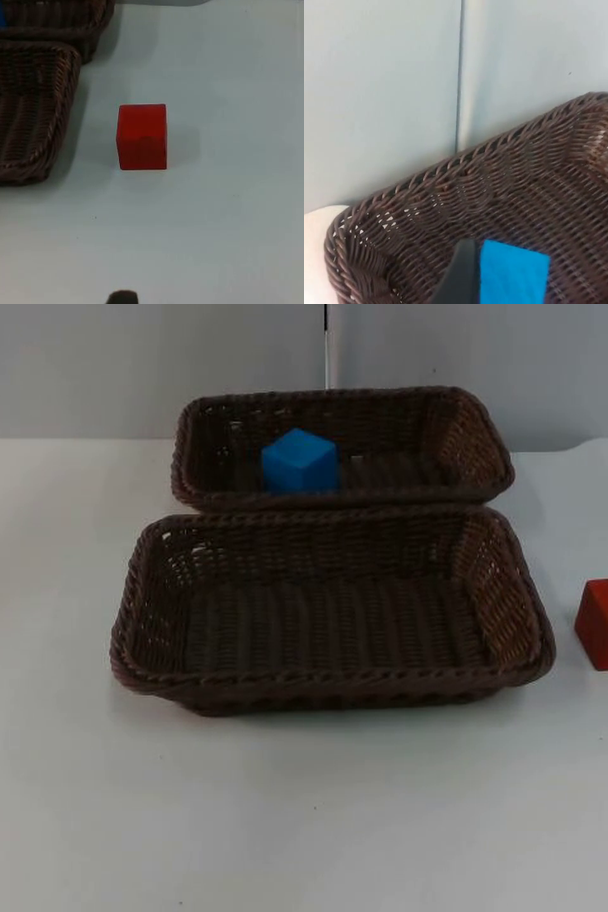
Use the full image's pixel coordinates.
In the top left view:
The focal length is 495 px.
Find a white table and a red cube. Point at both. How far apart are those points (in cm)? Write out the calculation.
White table: pixel (283, 224), depth ~ 46.8 cm
Red cube: pixel (141, 137), depth ~ 48.2 cm
Difference in the image plane ~ 15.8 cm
Depth difference = 48.2 - 46.8 = 1.4 cm
Straight-line distance = sqrt(difference in the image plane**2 + depth difference**2) = sqrt(15.8**2 + 1.4**2) = 15.9 cm
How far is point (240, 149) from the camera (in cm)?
53.4
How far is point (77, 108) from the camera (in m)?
0.586
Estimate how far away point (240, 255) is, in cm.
44.9
